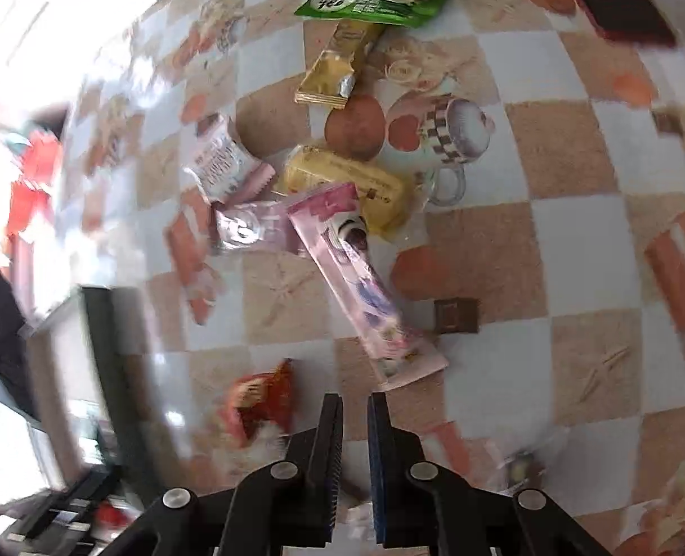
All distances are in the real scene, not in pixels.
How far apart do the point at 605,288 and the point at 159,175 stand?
332 mm

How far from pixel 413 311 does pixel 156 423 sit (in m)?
0.23

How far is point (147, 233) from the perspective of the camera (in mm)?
260

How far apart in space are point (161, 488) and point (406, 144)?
339 millimetres

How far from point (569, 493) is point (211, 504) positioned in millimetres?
195

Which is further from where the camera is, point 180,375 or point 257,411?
point 180,375

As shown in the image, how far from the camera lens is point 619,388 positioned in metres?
0.14

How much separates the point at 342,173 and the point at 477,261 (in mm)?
86

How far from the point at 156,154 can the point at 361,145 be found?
19.2 cm

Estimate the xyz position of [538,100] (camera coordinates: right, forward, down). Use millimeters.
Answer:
(113, 161, -108)

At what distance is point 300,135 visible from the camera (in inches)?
8.31

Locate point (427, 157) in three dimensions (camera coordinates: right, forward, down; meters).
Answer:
(0.047, 0.183, -0.069)

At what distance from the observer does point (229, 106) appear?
236 millimetres

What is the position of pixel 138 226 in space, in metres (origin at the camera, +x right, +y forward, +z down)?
(-0.180, 0.265, -0.049)

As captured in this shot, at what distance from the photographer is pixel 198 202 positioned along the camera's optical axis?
9.42 inches

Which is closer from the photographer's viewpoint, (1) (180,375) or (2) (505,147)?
(2) (505,147)

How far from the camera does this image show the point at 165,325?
24.5 cm

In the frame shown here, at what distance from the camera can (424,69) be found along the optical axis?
185 millimetres

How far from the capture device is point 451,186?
0.583 ft

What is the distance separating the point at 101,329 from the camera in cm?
25.6
